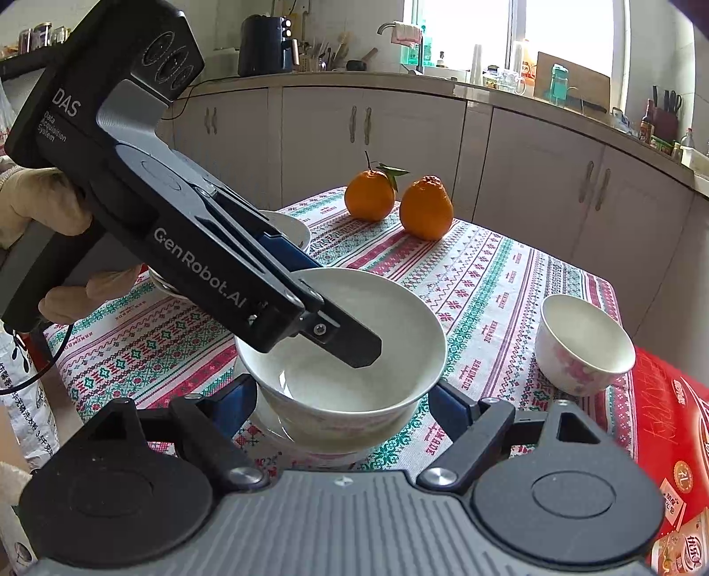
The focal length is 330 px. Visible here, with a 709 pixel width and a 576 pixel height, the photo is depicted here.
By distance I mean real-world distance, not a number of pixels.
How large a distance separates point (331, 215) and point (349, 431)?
0.45m

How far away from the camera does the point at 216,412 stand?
3.79 inches

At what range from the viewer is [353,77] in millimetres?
967

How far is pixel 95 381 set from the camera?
0.22 meters

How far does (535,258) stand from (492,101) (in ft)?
2.12

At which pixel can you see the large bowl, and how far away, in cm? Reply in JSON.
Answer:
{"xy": [403, 343], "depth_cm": 17.4}

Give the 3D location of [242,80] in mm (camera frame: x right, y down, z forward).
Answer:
(-448, -994, 1176)

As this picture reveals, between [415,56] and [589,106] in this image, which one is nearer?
[589,106]

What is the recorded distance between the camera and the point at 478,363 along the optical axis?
0.28m

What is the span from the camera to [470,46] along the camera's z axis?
44.30 inches

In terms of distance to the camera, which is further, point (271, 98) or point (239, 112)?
point (239, 112)

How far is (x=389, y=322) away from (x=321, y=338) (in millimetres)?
66

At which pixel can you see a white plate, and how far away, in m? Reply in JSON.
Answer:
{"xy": [306, 443], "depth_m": 0.138}

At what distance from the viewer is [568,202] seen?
83.7 centimetres

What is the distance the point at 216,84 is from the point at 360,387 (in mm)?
1660

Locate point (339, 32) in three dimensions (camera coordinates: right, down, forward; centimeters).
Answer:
(-1.9, -141.1, 128.3)

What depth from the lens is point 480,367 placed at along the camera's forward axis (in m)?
0.27

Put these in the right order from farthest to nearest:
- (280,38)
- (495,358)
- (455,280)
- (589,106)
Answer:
(280,38) > (589,106) > (455,280) > (495,358)

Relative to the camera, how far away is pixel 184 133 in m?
1.54
